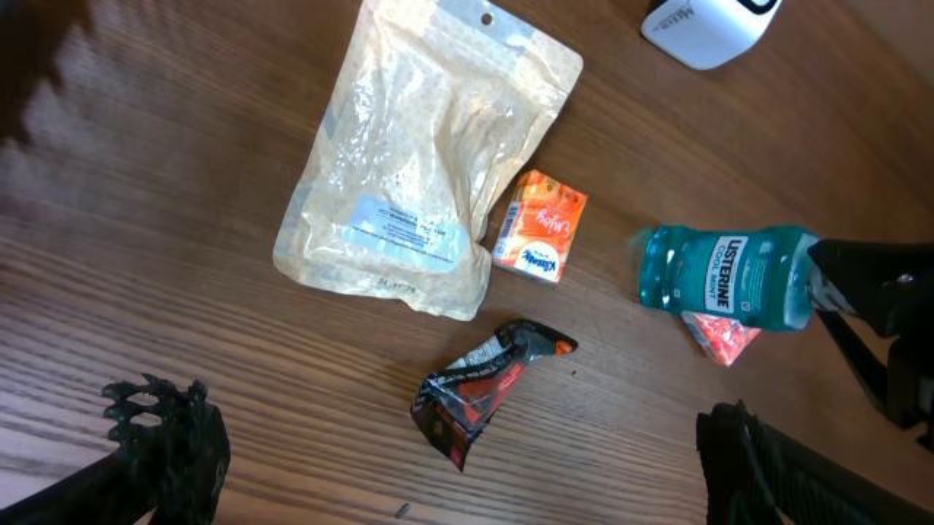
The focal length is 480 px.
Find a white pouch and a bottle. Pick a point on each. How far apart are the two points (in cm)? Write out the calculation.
White pouch: at (456, 80), depth ≈ 32.0 cm
Bottle: at (727, 274), depth ≈ 34.8 cm
Offset across the image ≈ 23.9 cm
Depth offset = 34.8 - 32.0 = 2.8 cm
Total distance = √(offset across the image² + depth offset²) = √(23.9² + 2.8²) = 24.1 cm
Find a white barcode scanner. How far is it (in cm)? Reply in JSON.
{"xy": [705, 29], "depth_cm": 38.6}
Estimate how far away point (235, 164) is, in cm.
29.9
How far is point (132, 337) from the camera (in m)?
0.283
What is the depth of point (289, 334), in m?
0.317
